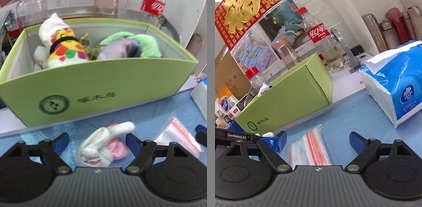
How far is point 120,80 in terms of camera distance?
0.13 m

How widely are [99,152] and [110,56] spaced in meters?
0.10

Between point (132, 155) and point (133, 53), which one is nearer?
point (133, 53)

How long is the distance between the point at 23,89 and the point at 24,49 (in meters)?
0.11

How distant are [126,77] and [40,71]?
0.281 feet

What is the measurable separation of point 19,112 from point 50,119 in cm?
4.4

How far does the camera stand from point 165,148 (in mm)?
85

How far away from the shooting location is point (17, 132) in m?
0.14

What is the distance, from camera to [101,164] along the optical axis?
123mm

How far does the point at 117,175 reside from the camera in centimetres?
5.4

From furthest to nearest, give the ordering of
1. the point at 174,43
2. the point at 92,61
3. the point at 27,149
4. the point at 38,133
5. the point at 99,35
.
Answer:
the point at 99,35 > the point at 174,43 > the point at 38,133 > the point at 92,61 > the point at 27,149

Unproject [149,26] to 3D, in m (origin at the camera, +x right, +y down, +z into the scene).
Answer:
(0.112, -0.185, 0.224)

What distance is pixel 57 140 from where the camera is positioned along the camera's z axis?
4.22 inches

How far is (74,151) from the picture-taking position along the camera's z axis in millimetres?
149

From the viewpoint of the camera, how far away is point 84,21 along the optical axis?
0.19 meters

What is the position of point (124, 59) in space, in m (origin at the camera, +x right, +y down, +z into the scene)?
(0.019, -0.040, 0.103)

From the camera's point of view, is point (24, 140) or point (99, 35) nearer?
point (24, 140)

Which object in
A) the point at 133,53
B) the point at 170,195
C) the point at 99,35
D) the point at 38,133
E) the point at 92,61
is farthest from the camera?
the point at 99,35

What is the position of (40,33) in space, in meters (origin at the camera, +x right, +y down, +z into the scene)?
(-0.098, -0.111, 0.143)

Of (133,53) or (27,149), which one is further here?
(133,53)

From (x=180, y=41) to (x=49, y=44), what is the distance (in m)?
0.30

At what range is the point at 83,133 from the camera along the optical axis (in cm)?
16.5

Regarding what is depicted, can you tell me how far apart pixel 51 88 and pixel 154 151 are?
10.3cm
